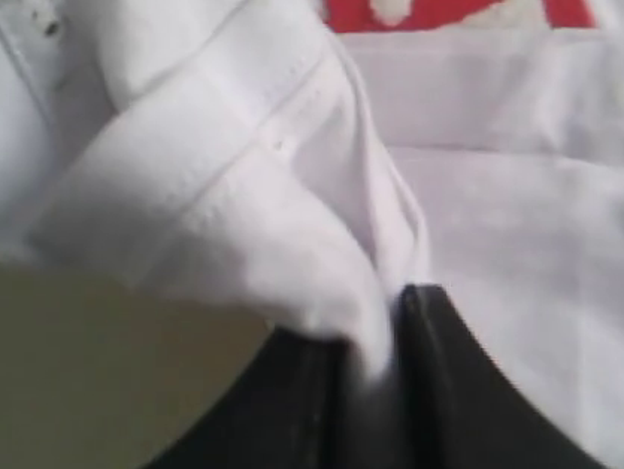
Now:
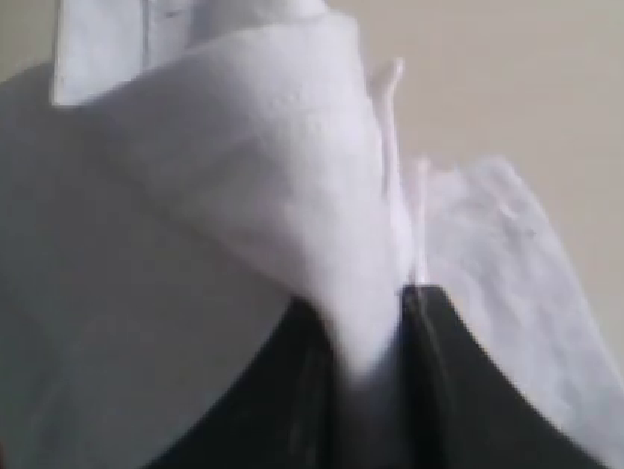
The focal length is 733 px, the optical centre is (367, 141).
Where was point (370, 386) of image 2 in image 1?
moved
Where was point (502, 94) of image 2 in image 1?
out of view
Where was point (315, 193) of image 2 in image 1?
moved
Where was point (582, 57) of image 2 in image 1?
out of view
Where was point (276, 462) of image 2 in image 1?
on the gripper
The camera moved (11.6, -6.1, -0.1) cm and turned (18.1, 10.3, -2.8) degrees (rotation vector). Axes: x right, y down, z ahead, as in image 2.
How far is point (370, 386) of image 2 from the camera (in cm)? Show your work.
In image 1: it moved, so can't triangulate
Estimated depth: about 9.8 cm
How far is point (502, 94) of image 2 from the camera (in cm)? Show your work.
In image 1: out of view, so can't triangulate
Estimated depth: about 38.6 cm
